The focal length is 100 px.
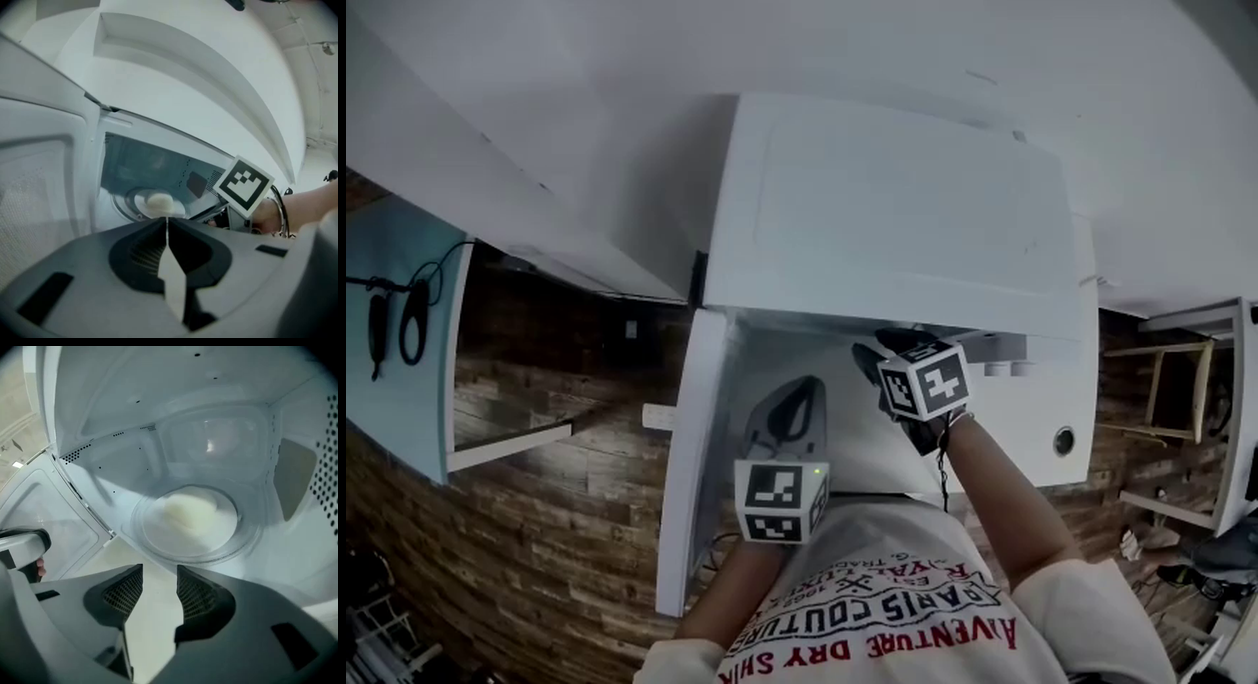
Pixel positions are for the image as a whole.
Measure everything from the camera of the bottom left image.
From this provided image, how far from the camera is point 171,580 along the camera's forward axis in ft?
0.48

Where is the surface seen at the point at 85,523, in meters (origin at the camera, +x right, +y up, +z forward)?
(-0.174, -0.018, 0.170)

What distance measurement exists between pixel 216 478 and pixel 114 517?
27.3 cm

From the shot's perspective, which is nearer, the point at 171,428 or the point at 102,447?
the point at 102,447

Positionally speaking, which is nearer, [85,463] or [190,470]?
[85,463]

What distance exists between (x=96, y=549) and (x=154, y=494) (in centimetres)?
20.9

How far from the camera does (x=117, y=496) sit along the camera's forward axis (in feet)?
0.71

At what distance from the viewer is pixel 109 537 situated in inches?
8.73

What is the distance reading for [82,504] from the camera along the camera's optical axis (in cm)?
15.7

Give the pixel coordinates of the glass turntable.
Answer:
(150, 538)

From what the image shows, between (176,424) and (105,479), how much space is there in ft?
0.75

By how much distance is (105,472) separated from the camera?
179 mm

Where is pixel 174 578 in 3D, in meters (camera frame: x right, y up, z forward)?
(0.009, -0.104, 0.150)

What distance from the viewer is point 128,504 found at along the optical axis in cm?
24.3

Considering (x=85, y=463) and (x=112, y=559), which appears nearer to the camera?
(x=85, y=463)

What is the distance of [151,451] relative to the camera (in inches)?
10.49

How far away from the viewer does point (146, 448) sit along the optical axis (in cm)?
25.2

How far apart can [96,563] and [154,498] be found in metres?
0.22
